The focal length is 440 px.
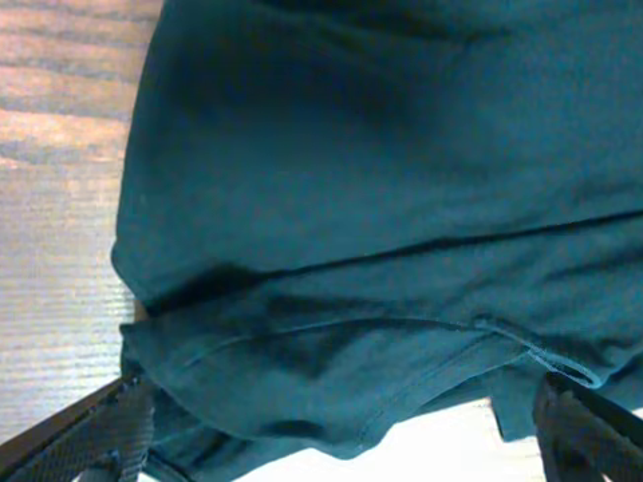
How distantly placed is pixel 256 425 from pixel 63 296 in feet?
0.318

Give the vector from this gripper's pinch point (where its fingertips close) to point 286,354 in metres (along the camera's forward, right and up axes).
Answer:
(0.077, -0.016, -0.011)

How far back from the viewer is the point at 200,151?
0.587 feet

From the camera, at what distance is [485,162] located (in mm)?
192

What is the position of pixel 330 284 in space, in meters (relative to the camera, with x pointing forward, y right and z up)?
(0.192, 0.004, -0.019)

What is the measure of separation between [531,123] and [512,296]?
0.079m

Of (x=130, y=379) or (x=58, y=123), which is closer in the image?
(x=130, y=379)

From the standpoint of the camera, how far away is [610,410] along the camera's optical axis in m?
0.072

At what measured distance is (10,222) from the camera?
0.585 feet

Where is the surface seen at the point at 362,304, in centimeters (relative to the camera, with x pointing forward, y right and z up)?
(19.1, 1.8, -2.8)

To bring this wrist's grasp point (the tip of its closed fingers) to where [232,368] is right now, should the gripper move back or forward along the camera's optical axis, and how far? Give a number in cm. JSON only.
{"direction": "forward", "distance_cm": 7.2}

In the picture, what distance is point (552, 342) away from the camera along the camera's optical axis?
191 mm

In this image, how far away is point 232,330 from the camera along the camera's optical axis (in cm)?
17.1

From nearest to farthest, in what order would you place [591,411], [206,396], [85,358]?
[591,411] < [206,396] < [85,358]

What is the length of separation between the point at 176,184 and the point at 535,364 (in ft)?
0.584

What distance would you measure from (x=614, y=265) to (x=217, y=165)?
7.28 inches

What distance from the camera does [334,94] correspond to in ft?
0.597

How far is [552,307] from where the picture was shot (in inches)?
7.64

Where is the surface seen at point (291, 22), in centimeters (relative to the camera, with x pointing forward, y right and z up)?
(17.7, -1.2, 8.9)

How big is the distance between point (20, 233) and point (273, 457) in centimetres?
14.0

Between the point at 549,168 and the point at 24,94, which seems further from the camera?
the point at 549,168

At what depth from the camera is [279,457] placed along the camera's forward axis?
0.188 metres

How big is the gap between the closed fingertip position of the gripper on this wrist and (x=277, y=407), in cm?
8.5

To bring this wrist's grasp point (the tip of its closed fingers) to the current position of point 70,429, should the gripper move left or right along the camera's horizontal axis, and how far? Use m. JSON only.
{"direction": "left", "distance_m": 0.042}

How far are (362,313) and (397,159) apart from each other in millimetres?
68

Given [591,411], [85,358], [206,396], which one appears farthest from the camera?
[85,358]

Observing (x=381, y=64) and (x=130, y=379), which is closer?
(x=130, y=379)
